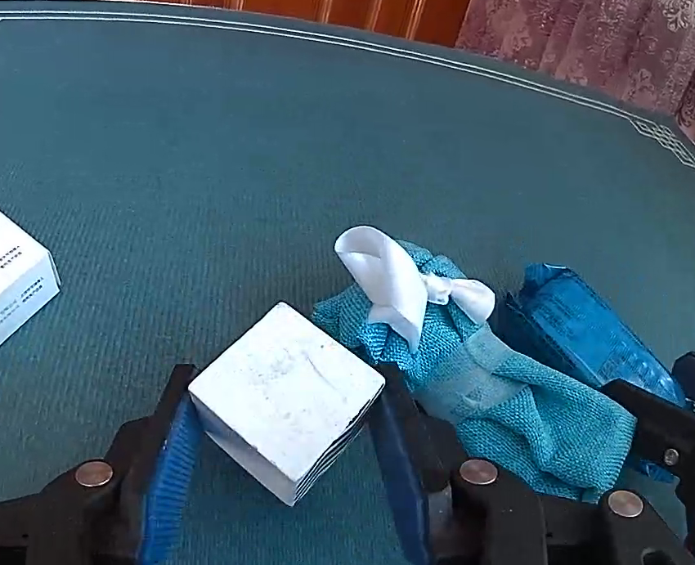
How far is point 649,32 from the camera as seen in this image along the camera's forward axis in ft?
1.396

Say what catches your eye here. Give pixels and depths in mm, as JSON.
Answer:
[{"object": "small white cube box", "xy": [288, 399], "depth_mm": 101}, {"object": "blue foil packet", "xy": [590, 334], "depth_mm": 166}, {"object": "white ribbon", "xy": [396, 295], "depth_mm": 130}, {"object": "teal table", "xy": [247, 129], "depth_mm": 228}]

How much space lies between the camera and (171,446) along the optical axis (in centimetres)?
8.4

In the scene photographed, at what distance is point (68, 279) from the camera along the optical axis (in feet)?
0.485

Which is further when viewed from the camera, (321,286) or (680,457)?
(321,286)

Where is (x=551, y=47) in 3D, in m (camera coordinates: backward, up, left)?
(-0.509, 0.267, -0.246)

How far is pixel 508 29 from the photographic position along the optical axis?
0.576 m

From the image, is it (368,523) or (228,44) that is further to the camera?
(228,44)

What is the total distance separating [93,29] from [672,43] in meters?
0.543

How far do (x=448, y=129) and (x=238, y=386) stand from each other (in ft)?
0.743

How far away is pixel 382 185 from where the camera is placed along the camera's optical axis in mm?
226

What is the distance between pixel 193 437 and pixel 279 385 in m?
0.022

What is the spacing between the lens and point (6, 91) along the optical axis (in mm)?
202

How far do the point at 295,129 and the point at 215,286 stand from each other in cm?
10.8

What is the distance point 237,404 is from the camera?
0.320ft

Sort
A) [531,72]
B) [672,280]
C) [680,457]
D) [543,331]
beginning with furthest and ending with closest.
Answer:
[531,72], [672,280], [543,331], [680,457]

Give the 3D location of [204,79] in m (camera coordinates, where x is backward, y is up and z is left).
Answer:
(-0.249, 0.109, 0.076)

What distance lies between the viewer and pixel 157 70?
24.4 centimetres
